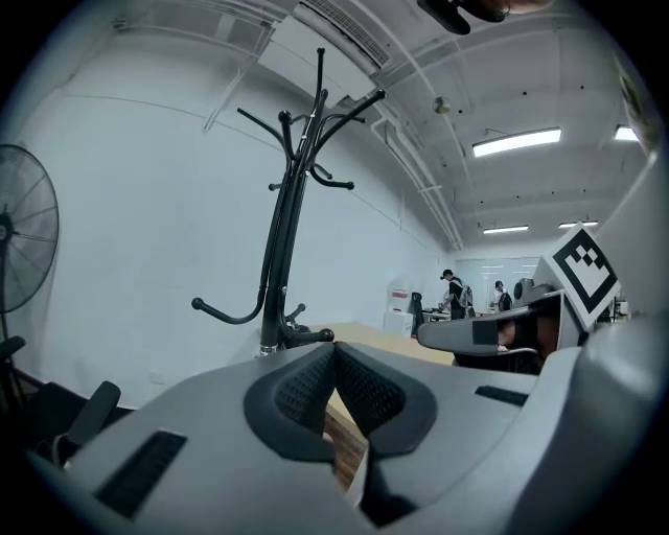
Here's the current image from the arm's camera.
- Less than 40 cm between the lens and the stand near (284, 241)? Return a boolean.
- true
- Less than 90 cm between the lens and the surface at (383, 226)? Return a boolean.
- false
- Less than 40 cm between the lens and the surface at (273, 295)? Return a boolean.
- true
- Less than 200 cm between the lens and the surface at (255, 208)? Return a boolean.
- true
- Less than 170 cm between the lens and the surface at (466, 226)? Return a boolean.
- false
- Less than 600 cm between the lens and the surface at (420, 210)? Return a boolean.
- true
